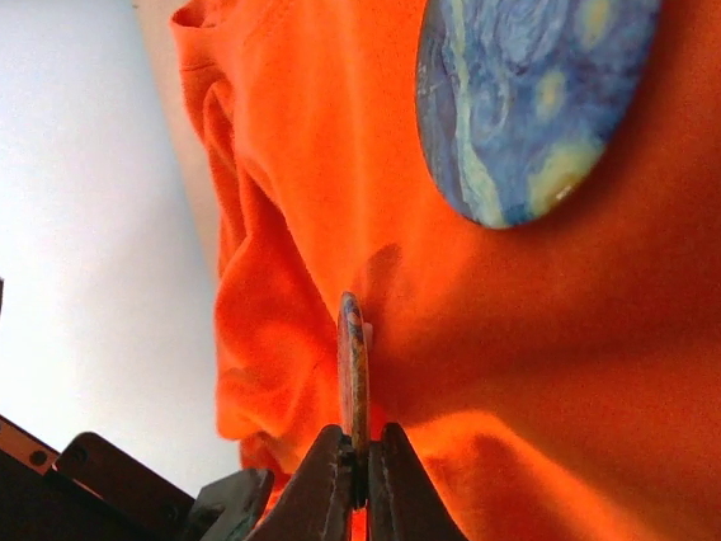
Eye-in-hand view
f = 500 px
Q: In this photo, does the spot at pixel (408, 490) lie less than 10 cm from the point the shot was taken from?
a) Yes
b) No
A: a)
Q: Of the two, the spot at pixel (71, 495) and the spot at pixel (582, 263), which one is farther back?
a) the spot at pixel (582, 263)
b) the spot at pixel (71, 495)
A: b)
Q: Less than 10 cm from the camera: is that where the spot at pixel (465, 135) is?
a) Yes
b) No
A: a)
Q: What's the straight distance from the spot at pixel (434, 271) over to the spot at pixel (71, 495)?
a) 12 cm
b) 17 cm
c) 26 cm
d) 8 cm
A: b)
Q: Taking depth into account, what's the distance between the spot at pixel (582, 263) and the spot at pixel (554, 191) (centimeters)? A rough figure will do.
A: 1 cm
